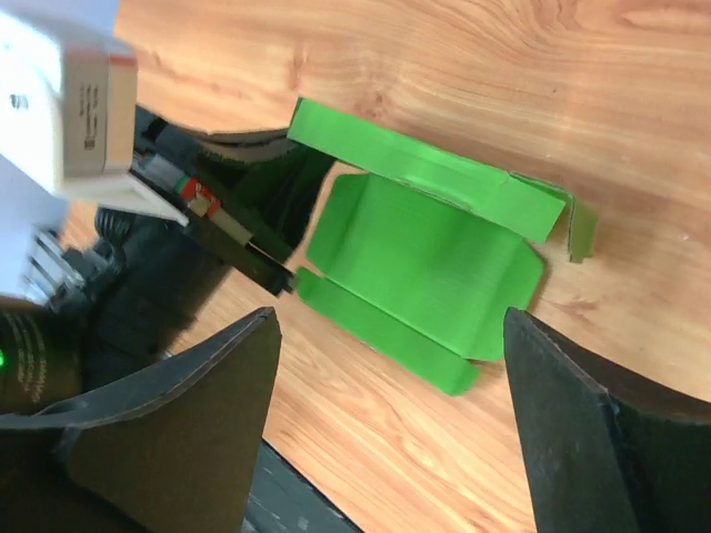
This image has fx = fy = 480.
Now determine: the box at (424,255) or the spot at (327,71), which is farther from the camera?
the spot at (327,71)
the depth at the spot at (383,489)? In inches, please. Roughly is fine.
approx. 13 in
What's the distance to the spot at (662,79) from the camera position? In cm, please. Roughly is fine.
approx. 23 cm
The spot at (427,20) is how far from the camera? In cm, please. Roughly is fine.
approx. 31 cm
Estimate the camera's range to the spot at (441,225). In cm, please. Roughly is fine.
approx. 29 cm
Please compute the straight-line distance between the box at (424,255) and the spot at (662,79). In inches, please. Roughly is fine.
approx. 6 in
